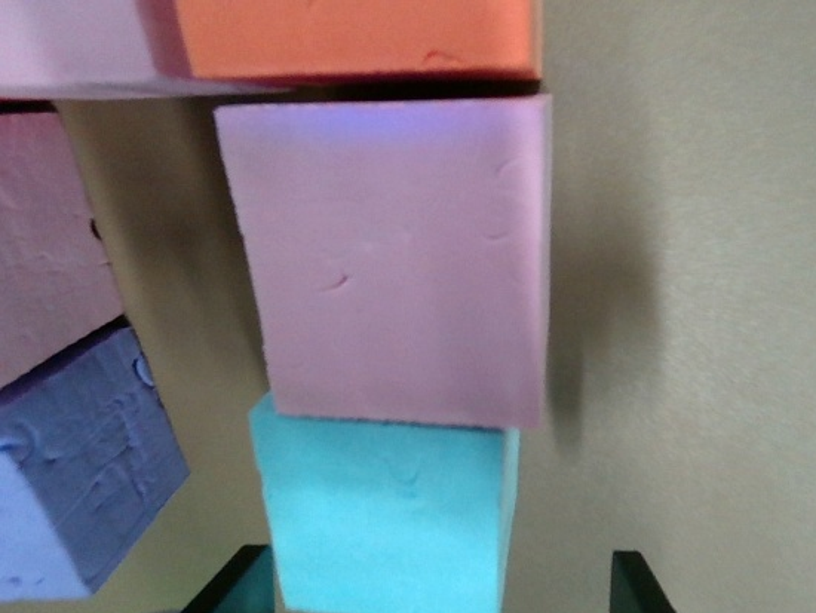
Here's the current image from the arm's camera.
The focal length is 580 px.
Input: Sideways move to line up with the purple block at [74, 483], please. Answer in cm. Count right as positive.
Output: -10.5
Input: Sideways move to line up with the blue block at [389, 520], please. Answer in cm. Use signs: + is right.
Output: -1.1
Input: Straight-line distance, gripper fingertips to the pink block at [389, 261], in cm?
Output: 9.9
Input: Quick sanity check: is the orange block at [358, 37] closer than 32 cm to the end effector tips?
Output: Yep.
